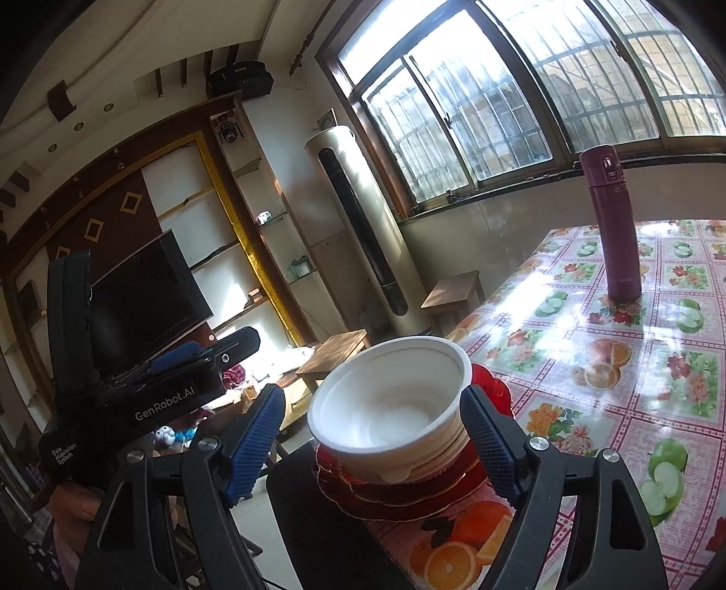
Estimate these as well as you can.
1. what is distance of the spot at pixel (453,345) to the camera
24.4 cm
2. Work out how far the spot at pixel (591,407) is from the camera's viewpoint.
20.0 cm
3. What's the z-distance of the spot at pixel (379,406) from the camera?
28.0 cm
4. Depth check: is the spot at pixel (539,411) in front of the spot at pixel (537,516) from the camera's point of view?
no
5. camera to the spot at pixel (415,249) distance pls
219.8 cm
